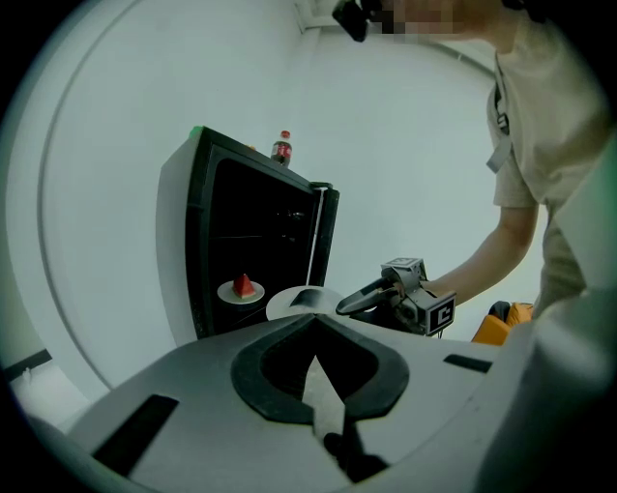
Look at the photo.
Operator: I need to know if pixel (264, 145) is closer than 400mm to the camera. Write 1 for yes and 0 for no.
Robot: 0
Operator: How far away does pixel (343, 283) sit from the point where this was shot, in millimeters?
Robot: About 819mm from the camera.
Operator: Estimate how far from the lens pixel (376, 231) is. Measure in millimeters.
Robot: The depth is 738mm.
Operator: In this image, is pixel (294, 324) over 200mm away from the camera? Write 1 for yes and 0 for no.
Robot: 0
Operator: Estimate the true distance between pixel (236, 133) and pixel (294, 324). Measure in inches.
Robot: About 31.8in.
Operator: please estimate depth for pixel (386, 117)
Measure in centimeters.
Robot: The camera is 62.8cm from pixel (386, 117).
